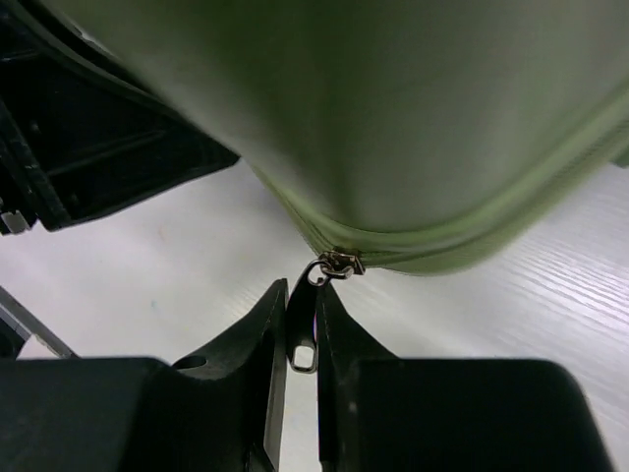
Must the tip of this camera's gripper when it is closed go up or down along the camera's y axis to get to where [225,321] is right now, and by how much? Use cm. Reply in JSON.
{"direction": "down", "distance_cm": 4.0}

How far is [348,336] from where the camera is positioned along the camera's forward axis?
9.1 centimetres

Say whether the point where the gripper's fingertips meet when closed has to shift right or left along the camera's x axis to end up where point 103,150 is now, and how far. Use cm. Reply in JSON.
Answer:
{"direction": "left", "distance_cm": 8.3}

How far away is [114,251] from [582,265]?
1.103 feet

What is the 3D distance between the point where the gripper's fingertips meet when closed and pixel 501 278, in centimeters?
13.0

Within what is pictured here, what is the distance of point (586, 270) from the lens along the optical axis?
20.5 cm

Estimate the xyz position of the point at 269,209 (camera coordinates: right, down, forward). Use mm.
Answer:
(-33, -21, 278)

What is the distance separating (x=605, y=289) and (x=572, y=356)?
39mm

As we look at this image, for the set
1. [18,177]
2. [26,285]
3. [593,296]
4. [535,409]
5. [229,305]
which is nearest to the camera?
[535,409]

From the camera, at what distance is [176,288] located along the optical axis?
0.300 meters

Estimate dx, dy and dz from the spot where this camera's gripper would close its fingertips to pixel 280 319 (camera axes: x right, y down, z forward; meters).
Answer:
(-0.005, 0.004, -0.038)

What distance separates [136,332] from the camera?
0.309 metres

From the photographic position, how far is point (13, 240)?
0.377 metres

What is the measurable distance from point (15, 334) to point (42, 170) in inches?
11.56

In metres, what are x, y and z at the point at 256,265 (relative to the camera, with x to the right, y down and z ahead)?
(-0.043, 0.019, 0.277)

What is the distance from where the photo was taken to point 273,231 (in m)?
0.275

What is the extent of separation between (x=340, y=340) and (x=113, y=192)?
12.6 cm

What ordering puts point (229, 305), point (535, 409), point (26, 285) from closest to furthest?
point (535, 409), point (229, 305), point (26, 285)

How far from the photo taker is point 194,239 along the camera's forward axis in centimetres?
29.9

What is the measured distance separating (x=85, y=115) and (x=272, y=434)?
13.8 cm

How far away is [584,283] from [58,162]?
0.254 metres

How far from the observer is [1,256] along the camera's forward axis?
0.381 m

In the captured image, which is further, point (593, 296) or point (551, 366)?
point (593, 296)

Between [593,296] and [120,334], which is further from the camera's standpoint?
[120,334]

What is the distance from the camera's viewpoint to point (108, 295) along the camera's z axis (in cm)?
32.5

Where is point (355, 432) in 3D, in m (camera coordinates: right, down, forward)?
(0.003, 0.017, 0.034)

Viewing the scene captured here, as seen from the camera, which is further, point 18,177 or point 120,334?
point 120,334
